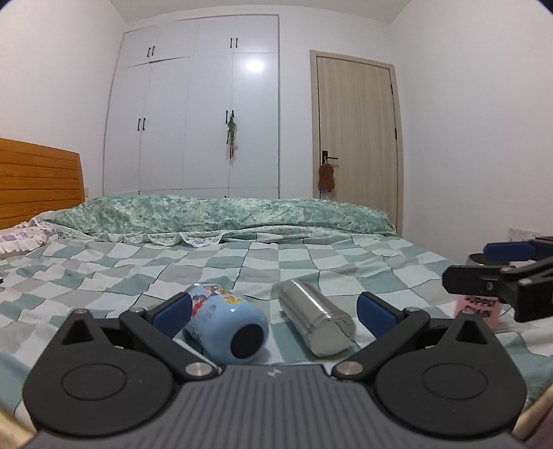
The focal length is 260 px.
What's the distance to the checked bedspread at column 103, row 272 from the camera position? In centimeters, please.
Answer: about 57 cm
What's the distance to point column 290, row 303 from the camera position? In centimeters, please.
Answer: about 35 cm
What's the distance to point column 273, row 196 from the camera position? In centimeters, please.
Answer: about 221 cm
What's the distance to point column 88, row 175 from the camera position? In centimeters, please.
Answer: about 181 cm
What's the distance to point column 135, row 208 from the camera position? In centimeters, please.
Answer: about 112 cm
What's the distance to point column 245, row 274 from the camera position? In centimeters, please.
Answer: about 60 cm
